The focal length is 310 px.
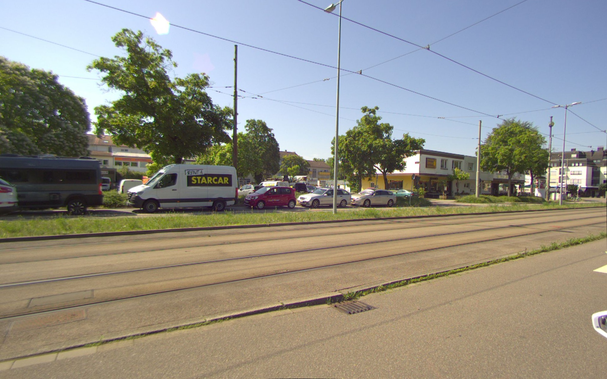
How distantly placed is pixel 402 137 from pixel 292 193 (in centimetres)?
1715

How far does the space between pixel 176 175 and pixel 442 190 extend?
47659mm

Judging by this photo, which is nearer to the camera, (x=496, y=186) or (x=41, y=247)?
(x=41, y=247)

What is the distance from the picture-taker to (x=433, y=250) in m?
7.38

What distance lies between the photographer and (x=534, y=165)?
153ft

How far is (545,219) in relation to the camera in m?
15.5

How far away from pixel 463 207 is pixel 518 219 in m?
4.45

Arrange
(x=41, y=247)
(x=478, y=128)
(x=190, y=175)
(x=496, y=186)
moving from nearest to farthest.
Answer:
(x=41, y=247)
(x=190, y=175)
(x=478, y=128)
(x=496, y=186)

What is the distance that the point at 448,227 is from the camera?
11.6 m

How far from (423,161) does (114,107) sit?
40.3m

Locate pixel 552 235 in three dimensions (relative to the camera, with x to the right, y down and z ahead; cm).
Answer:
(817, 140, 1030)

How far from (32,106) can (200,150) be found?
79.5 feet

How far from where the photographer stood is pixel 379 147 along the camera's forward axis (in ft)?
92.7

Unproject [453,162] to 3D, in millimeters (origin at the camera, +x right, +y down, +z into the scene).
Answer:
(24470, -4733, 51625)

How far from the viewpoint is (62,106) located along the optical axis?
33970 mm

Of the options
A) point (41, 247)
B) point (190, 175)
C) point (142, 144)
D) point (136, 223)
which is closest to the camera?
point (41, 247)

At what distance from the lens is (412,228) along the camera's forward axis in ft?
36.9

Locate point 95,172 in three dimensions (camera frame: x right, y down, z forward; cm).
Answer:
(-1009, -86, 1490)

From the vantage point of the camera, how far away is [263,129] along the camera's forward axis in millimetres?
60970

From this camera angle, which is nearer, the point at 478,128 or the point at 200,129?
the point at 200,129

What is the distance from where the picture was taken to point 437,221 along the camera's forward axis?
1347 cm

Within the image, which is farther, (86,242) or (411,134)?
(411,134)

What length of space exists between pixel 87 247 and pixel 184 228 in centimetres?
306
